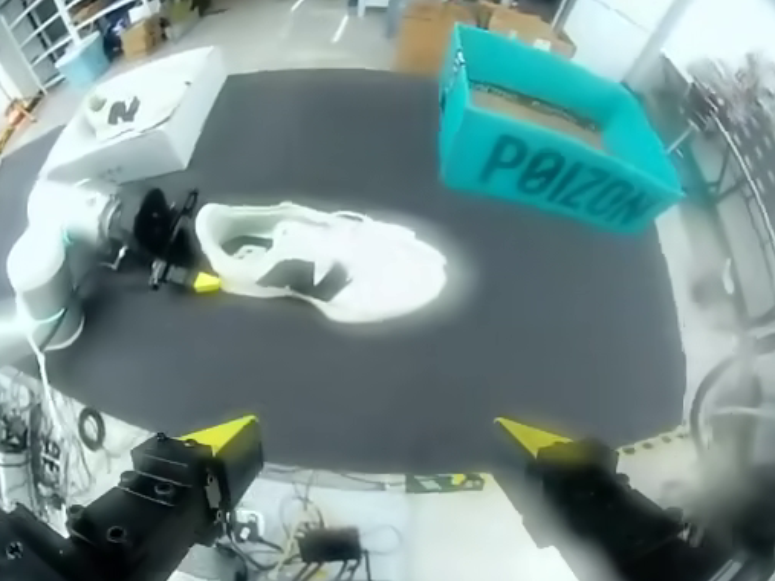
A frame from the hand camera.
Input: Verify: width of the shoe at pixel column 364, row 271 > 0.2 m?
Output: no
